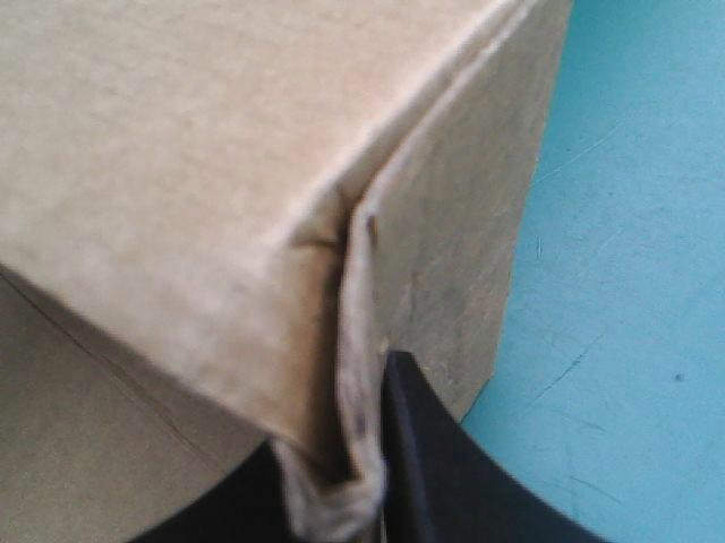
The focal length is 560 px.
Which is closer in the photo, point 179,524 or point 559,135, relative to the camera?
point 179,524

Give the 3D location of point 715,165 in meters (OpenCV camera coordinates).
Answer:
(0.153, -0.034, 0.245)

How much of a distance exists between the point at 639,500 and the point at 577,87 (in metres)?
0.185

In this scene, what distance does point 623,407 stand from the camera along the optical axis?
0.213 metres

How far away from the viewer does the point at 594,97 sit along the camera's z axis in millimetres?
273

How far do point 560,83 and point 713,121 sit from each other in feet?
0.228

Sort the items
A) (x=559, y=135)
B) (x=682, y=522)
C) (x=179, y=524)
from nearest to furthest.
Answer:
(x=179, y=524)
(x=682, y=522)
(x=559, y=135)

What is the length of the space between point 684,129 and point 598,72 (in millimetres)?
49

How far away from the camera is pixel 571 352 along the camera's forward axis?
0.739ft

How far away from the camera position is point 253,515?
6.4 centimetres

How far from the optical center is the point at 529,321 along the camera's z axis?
9.21 inches

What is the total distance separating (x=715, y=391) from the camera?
208mm

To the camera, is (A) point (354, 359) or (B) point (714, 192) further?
(B) point (714, 192)

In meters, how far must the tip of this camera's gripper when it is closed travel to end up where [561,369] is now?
0.129

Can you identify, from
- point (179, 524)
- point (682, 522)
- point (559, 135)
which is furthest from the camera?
point (559, 135)

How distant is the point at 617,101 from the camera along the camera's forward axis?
0.269 metres

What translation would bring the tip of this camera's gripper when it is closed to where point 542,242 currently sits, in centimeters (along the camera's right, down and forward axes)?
(7.8, -3.3, 12.5)

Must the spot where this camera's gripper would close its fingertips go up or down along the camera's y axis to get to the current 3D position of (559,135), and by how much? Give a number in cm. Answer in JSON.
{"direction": "up", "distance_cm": 8.5}

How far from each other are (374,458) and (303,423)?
1.2cm

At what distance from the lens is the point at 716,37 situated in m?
0.270

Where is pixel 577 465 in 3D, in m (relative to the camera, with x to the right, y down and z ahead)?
(0.079, 0.081, 0.208)

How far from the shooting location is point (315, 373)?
0.078m

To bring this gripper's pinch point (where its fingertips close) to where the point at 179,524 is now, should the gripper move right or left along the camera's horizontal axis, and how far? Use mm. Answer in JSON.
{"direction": "left", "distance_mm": 21}

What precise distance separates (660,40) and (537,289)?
14.4cm

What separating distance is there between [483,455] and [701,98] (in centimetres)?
24.6

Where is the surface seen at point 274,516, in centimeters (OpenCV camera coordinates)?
(-1.0, 3.1, 6.3)
